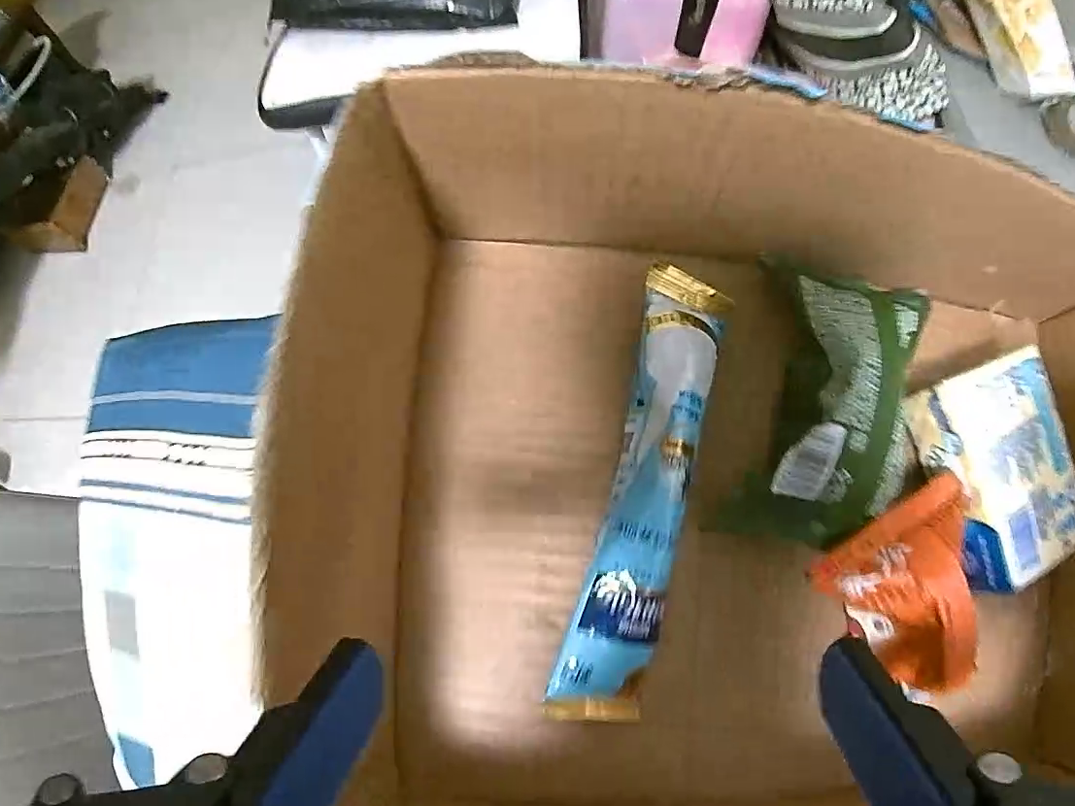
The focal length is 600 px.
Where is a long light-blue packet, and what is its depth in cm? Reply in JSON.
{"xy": [653, 496], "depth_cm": 20.6}
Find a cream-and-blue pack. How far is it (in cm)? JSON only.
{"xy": [1012, 467], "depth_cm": 19.6}
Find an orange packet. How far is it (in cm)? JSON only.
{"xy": [915, 584], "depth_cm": 18.4}
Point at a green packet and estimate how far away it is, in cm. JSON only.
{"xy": [837, 409], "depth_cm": 19.3}
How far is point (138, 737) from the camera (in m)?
0.204
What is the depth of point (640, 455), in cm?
21.3
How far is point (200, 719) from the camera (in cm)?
20.7
